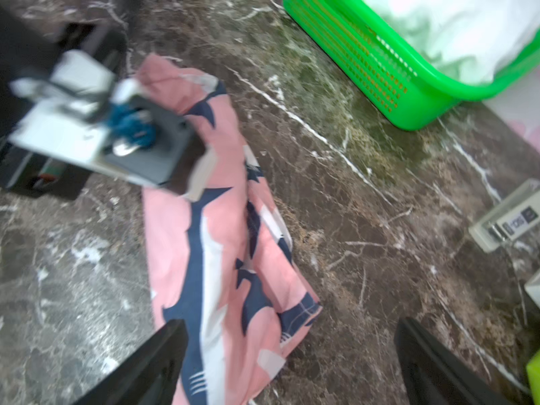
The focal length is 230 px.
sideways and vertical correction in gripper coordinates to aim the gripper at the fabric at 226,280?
Shift 43 mm left and 25 mm down.
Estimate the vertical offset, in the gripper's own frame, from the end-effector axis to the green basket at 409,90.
Shift 80 mm up.
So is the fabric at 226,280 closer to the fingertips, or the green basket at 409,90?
Closest is the fabric.
